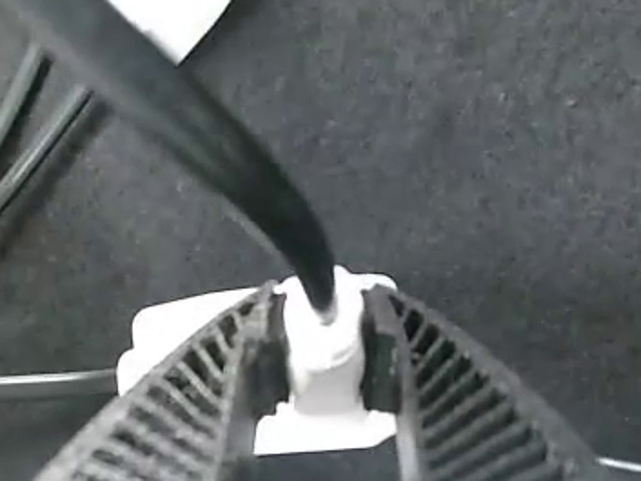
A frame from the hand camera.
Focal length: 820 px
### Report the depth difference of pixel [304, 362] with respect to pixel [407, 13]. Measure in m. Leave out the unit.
-0.035

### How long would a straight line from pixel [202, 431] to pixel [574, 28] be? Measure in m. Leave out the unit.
0.096

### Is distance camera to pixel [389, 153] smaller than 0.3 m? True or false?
true

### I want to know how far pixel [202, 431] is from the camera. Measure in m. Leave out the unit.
0.098

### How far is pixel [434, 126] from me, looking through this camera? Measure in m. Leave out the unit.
0.151

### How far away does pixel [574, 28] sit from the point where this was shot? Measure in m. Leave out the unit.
0.143

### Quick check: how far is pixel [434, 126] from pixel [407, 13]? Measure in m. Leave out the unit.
0.023

